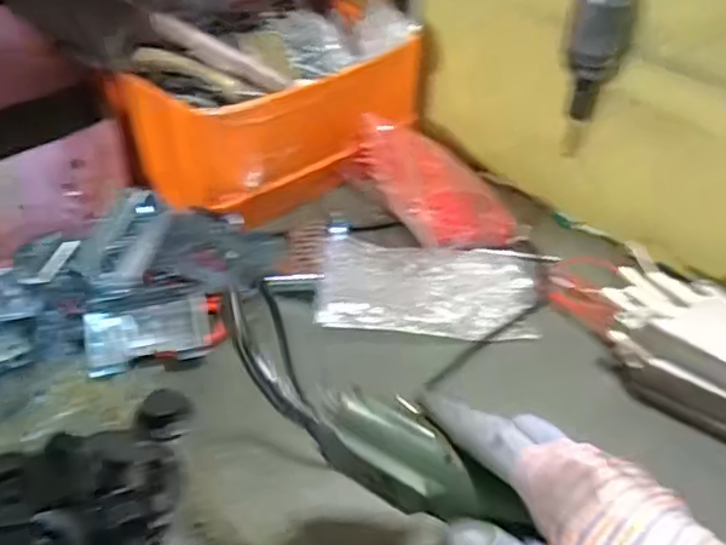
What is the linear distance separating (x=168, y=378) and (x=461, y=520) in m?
0.242

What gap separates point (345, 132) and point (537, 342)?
25.8 centimetres

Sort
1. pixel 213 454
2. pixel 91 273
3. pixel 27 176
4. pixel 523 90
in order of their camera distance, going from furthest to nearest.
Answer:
pixel 523 90, pixel 27 176, pixel 91 273, pixel 213 454

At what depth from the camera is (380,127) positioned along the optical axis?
2.022ft

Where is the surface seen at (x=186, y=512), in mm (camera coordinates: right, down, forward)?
(-103, 140, 403)

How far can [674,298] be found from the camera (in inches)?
19.68

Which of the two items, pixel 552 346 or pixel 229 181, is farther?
pixel 229 181

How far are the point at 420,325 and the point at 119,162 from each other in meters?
0.301

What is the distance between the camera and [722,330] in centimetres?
46.6

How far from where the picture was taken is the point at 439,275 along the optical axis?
1.840ft

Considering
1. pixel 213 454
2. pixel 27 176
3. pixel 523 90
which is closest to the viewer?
pixel 213 454

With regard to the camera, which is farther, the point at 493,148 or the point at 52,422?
the point at 493,148

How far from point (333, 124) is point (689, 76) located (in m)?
0.289

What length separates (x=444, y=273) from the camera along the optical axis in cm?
56.3

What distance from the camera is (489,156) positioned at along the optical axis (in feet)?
2.251

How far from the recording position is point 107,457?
42.1 cm

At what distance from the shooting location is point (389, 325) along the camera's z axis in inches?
20.23

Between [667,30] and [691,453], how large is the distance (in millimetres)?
298

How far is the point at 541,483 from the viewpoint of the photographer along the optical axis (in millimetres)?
306

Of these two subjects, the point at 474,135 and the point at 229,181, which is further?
the point at 474,135

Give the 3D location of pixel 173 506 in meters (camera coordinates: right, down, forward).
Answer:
(-0.111, 0.137, 0.404)

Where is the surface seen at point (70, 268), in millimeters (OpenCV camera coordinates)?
(-198, -3, 468)

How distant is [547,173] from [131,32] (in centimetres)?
39.4
